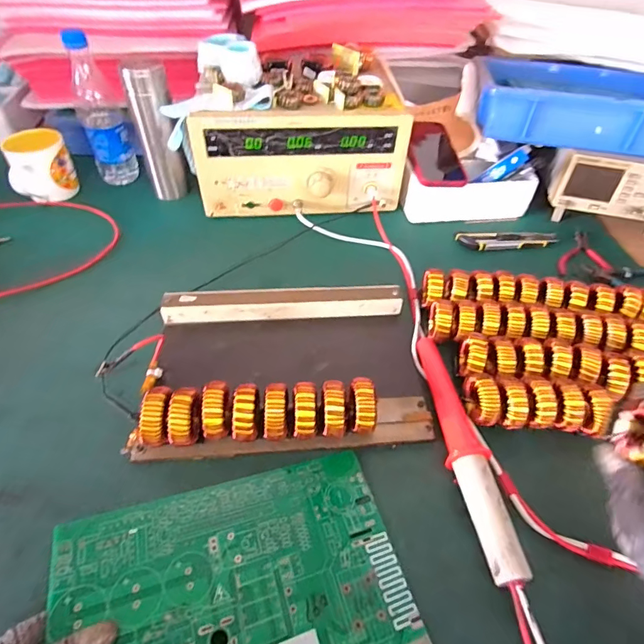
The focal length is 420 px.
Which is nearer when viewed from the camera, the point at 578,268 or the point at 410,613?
the point at 410,613

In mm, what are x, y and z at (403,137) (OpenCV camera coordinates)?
(121, -275, 594)

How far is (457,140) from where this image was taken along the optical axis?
705mm

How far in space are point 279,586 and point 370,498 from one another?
108 mm

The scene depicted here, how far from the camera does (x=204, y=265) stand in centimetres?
58.7

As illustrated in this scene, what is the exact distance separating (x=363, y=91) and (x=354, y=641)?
0.623 m

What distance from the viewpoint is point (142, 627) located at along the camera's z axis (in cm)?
30.4

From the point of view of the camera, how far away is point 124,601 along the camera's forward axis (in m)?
0.311

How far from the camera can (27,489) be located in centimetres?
38.6

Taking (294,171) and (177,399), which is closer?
(177,399)

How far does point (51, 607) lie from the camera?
11.80 inches

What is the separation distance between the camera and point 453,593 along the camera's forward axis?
0.360 meters

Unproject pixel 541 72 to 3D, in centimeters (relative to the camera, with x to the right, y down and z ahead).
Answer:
(40.9, -46.7, 73.4)

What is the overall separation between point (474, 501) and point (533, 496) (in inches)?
3.76

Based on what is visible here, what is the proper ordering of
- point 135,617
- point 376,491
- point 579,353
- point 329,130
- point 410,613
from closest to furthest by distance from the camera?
point 135,617
point 410,613
point 376,491
point 579,353
point 329,130

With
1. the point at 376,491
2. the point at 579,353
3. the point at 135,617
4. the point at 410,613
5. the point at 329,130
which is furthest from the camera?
the point at 329,130

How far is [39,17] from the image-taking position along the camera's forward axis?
26.18 inches

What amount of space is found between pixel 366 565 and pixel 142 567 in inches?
6.89

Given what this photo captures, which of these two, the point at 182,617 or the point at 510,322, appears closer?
the point at 182,617

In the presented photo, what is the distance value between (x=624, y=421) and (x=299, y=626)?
0.297m

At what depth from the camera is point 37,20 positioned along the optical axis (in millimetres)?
666

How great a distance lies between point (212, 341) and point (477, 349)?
1.013 feet

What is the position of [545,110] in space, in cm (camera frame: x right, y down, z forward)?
(32.2, -30.6, 57.0)
